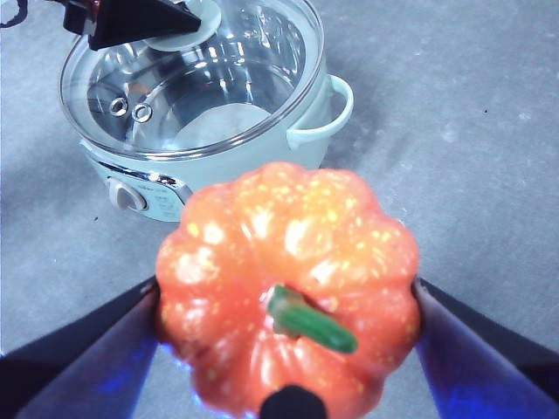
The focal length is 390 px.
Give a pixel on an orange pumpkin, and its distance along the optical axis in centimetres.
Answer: (288, 279), 9.9 centimetres
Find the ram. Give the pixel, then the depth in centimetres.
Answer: I don't see the ram anywhere in the frame.
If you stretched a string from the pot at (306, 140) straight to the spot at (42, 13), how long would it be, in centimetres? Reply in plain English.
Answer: Measured in 3D, the distance from the pot at (306, 140) to the spot at (42, 13) is 61.9 centimetres.
